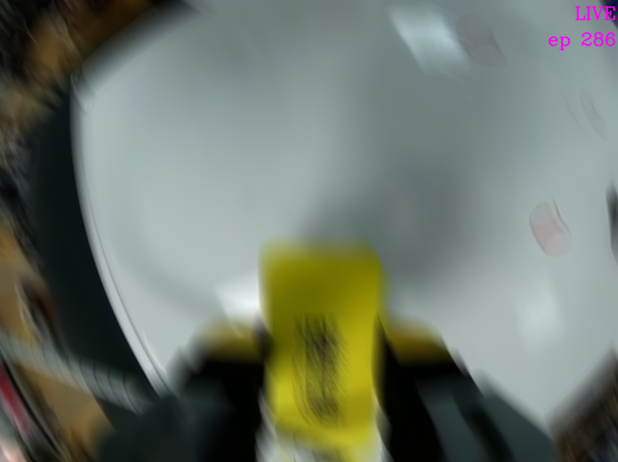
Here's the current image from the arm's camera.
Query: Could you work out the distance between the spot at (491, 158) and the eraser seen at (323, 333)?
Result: 0.158 m
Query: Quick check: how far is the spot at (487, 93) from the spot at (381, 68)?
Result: 0.085 m
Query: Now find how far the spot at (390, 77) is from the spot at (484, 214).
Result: 0.113 m
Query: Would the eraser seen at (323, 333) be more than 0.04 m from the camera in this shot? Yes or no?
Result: yes
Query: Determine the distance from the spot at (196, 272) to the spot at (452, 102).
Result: 0.213 m
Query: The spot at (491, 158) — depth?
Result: 0.148 m
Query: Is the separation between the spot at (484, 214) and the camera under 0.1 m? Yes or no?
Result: no
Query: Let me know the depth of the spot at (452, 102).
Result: 0.149 m
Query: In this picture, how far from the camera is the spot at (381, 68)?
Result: 0.153 m
